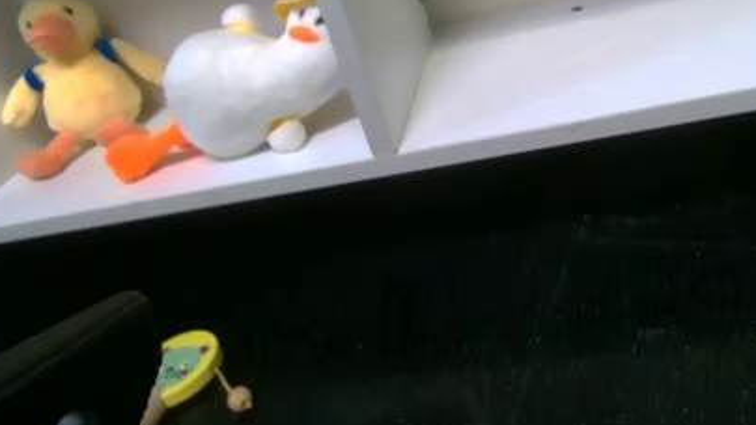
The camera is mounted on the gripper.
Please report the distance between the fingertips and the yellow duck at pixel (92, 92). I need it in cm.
42.4cm
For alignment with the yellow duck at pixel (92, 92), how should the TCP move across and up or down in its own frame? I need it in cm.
26.1cm left and 11.3cm down
